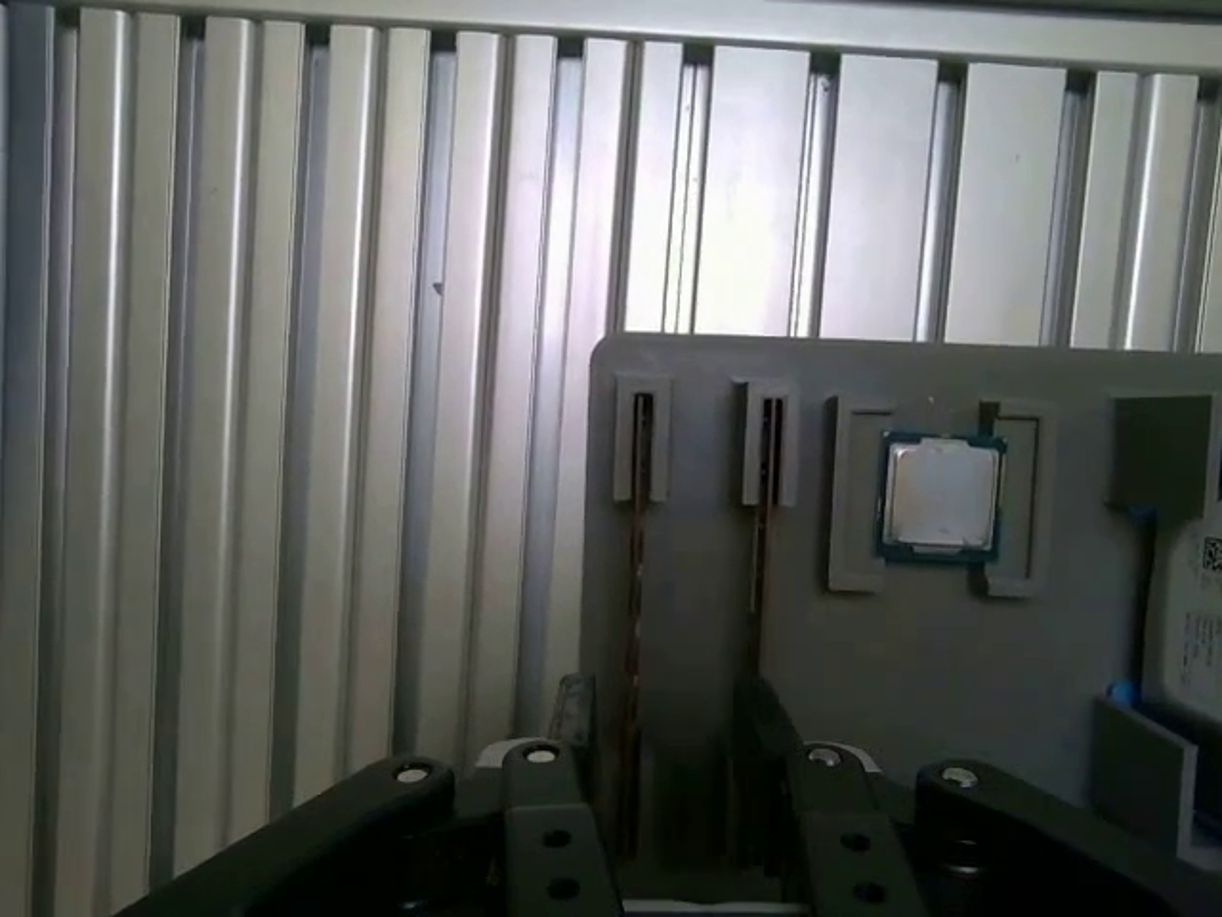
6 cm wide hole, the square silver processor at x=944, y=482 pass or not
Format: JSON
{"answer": true}

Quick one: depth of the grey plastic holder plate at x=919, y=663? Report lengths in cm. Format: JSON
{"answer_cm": 23.1}

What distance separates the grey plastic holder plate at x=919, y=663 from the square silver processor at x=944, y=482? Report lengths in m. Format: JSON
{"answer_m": 0.058}

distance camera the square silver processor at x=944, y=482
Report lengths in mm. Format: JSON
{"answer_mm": 217}

